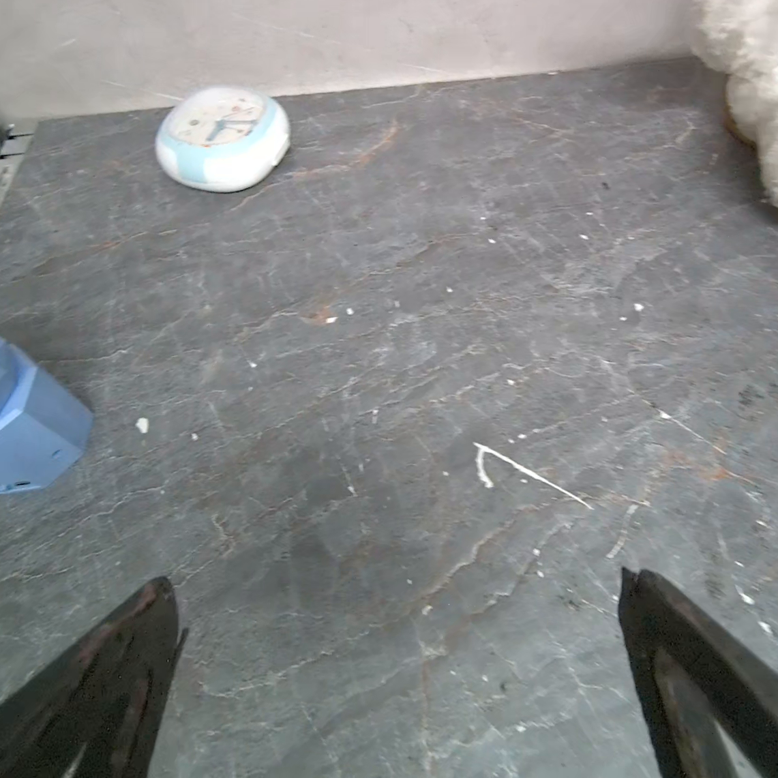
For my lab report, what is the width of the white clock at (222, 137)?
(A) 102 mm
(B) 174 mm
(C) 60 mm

(A) 102 mm

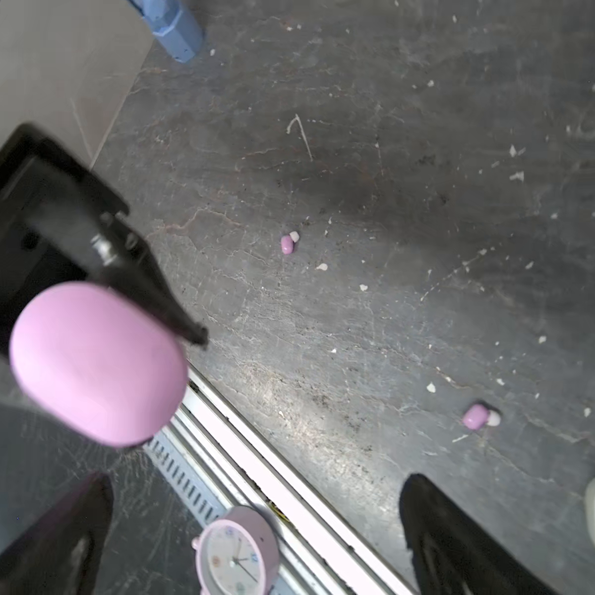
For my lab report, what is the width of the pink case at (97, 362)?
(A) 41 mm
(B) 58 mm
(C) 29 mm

(B) 58 mm

